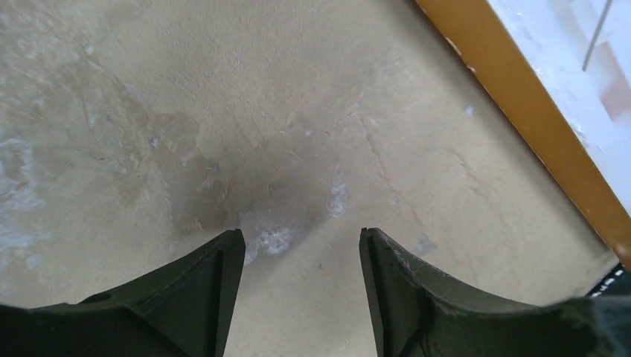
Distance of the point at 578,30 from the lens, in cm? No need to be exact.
Roughly 16 cm
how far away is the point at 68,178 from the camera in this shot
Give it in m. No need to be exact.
Roughly 0.13 m
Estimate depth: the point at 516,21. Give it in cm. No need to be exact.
Roughly 14 cm
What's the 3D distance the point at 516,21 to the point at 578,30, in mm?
Roughly 50 mm
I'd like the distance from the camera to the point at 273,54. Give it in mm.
Roughly 134 mm
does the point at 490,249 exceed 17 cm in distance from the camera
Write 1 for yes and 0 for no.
1
